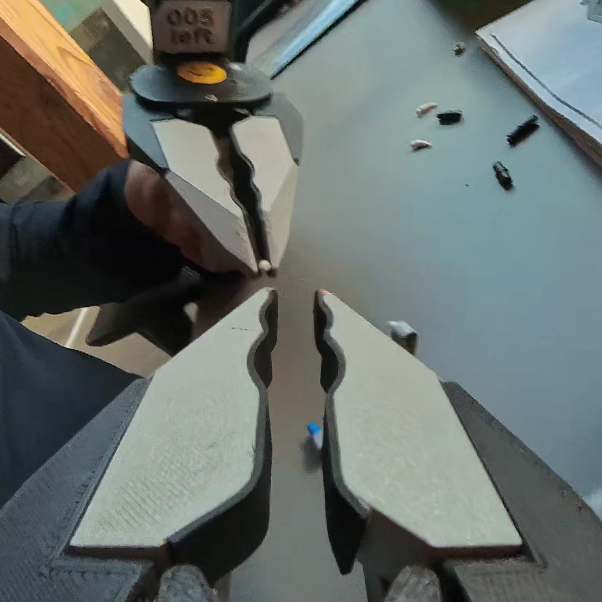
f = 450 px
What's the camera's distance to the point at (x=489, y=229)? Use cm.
About 21.5 centimeters from the camera.
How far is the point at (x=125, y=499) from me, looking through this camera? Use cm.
Close to 6.8 centimeters.
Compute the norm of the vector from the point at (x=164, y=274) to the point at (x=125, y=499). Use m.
About 0.350 meters apart.
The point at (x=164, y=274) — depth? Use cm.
Roughly 40.1 centimeters.
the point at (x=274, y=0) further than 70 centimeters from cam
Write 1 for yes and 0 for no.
1
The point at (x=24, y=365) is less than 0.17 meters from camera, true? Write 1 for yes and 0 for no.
0
